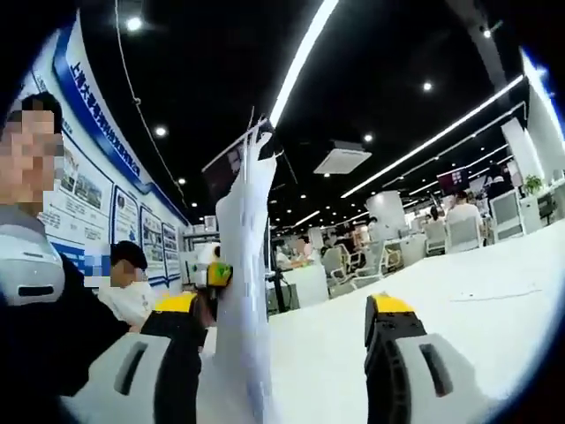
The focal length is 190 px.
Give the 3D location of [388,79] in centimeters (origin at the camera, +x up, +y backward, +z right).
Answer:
(196.1, -181.8, 153.3)

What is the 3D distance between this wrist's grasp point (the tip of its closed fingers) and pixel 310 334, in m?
0.366

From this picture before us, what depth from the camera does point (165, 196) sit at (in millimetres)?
3455

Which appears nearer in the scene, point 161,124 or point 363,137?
point 161,124

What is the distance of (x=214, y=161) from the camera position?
1.042m

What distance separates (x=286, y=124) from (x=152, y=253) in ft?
9.990

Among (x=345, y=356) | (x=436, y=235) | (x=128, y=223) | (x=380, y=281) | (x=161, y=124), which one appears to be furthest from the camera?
(x=436, y=235)

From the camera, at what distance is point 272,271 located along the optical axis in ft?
2.576

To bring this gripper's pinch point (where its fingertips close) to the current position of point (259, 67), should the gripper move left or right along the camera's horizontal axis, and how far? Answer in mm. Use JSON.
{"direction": "left", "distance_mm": 283}

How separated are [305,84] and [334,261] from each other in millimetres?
2710

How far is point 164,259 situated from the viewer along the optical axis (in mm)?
2976

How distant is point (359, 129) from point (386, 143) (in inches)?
37.85

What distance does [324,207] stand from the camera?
5.069m

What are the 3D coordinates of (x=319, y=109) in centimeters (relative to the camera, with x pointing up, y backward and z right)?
(162.9, -253.0, 56.5)

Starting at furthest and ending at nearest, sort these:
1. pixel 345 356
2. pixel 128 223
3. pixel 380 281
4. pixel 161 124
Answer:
pixel 161 124, pixel 128 223, pixel 380 281, pixel 345 356

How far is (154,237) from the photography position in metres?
2.661

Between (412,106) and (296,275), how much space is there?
342.6cm

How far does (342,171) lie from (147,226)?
12.863 ft

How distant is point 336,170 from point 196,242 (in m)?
4.886

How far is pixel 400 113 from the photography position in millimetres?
2522

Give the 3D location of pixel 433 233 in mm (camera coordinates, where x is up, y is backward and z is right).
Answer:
(-369, -2727, 2913)

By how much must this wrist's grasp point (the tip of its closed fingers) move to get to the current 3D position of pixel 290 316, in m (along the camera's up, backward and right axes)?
(-0.290, -0.434, 0.016)

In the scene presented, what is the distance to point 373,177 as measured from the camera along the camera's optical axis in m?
4.607

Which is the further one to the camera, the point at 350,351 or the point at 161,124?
the point at 161,124

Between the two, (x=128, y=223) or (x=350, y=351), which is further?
(x=128, y=223)

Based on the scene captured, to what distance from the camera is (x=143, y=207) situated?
2.303 meters

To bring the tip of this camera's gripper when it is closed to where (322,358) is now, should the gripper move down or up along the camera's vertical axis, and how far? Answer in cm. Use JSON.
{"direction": "down", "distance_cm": 21.6}
